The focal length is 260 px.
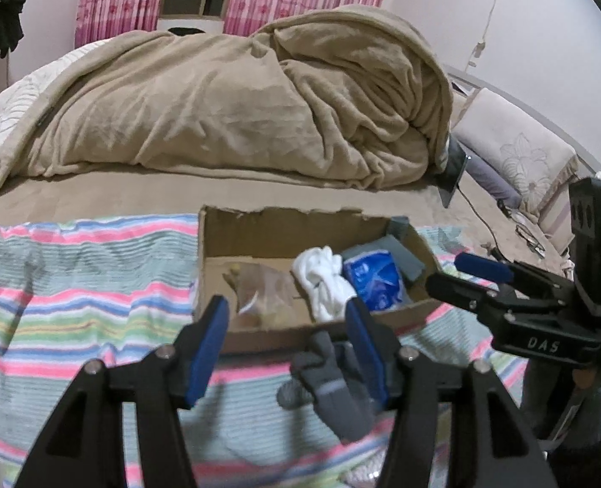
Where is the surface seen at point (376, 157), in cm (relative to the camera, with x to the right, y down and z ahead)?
(16.2, -18.1, 50.8)

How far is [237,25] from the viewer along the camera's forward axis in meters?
1.792

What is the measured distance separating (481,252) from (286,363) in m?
0.575

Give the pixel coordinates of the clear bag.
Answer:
(263, 290)

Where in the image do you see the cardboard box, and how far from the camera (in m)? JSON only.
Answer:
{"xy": [286, 229], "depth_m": 0.273}

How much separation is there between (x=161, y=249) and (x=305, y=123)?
32.4 cm

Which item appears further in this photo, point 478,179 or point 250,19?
point 250,19

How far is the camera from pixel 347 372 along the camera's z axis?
19.4 centimetres

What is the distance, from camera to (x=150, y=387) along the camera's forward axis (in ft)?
0.188

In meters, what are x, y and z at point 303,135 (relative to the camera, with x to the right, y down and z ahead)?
(0.006, -0.189, 0.427)

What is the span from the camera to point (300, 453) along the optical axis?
0.167m

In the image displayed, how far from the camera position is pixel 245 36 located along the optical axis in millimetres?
1910

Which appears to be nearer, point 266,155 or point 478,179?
point 266,155

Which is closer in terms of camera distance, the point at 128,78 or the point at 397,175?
the point at 128,78

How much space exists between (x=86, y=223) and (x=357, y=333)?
30.6cm

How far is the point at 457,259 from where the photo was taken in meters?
0.209

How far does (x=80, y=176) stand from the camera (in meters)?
0.318

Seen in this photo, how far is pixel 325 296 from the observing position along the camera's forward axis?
0.236 metres

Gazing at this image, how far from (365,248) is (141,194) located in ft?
1.080
